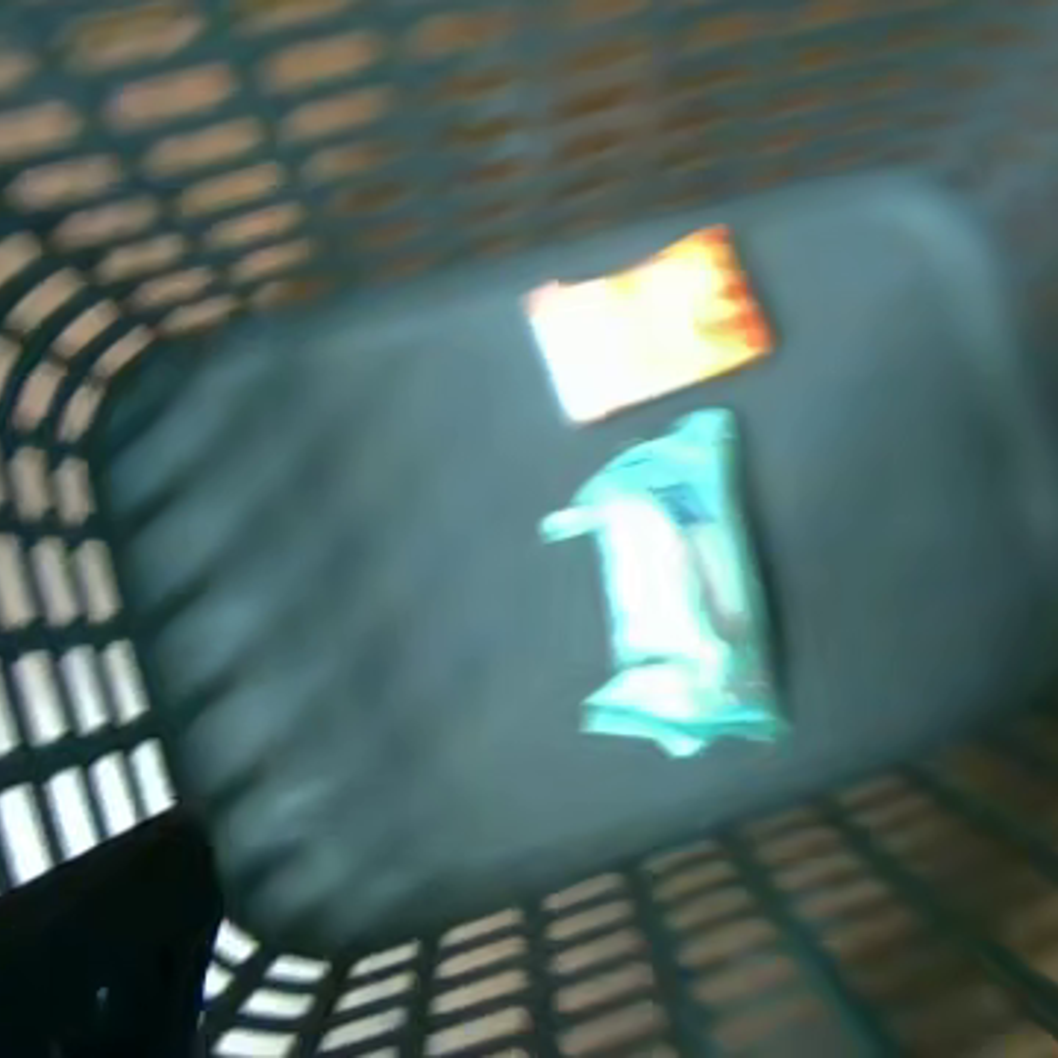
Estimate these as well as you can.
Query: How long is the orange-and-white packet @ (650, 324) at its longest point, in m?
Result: Approx. 0.089 m.
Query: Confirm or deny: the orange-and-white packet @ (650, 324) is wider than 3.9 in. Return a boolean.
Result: False
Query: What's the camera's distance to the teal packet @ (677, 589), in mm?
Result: Approx. 369 mm.
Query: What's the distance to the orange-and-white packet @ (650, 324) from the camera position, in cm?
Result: Approx. 37.5 cm.
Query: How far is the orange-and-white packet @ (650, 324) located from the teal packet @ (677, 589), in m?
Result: Approx. 0.104 m.
